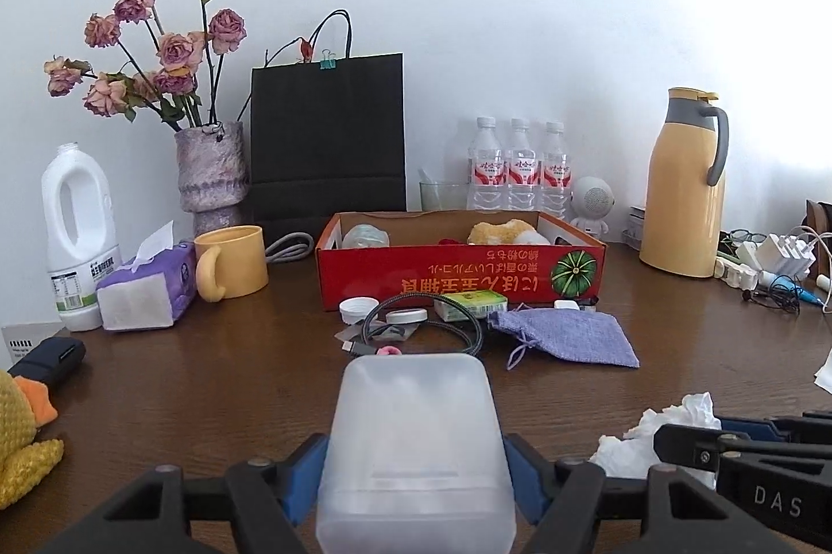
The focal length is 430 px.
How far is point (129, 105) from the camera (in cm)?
50.2
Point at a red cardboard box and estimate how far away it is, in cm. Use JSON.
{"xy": [412, 265], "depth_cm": 45.4}
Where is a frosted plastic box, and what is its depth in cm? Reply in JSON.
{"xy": [415, 480], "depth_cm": 12.0}
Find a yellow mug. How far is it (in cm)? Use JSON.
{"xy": [230, 254], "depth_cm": 49.5}
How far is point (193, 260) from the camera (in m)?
0.51
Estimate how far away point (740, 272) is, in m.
0.56
